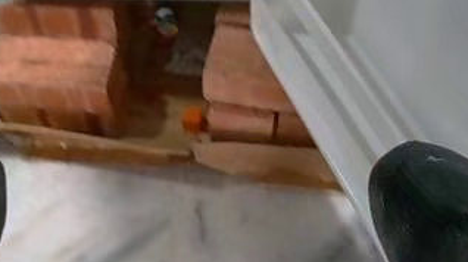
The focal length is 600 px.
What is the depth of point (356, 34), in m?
0.610
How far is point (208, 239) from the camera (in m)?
0.856
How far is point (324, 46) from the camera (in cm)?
53.1
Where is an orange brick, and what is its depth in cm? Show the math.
Position in the image: (231, 122)
Edges: (207, 121), (273, 124)
Size in pixels = √((273 − 207)² + (124 − 121)²) = 66 px
Actual size ≈ 9.2 cm
Depth = focal length × actual size / size in pixels = 600 × 9.2 / 66 = 83.6 cm
